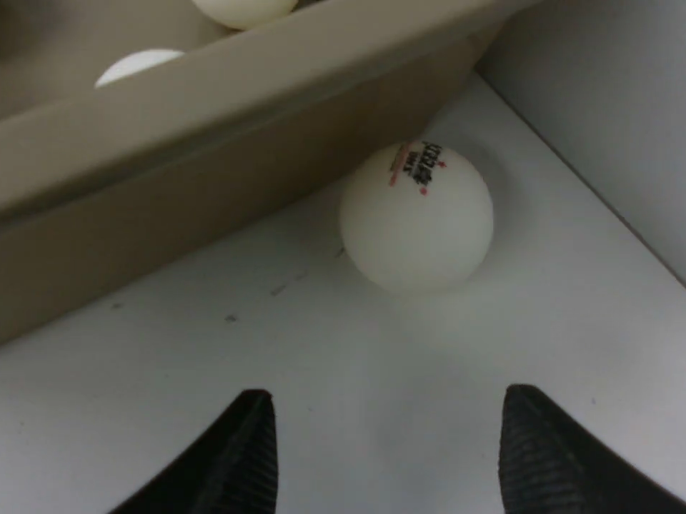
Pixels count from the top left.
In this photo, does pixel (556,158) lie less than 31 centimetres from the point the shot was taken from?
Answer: yep
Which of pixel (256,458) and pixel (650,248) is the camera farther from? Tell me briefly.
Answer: Probably pixel (650,248).
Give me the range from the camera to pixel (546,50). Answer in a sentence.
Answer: The depth is 19.7 centimetres.
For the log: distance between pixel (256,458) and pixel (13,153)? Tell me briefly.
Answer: roughly 5.4 centimetres
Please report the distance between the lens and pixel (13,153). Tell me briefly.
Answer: About 8.2 centimetres.
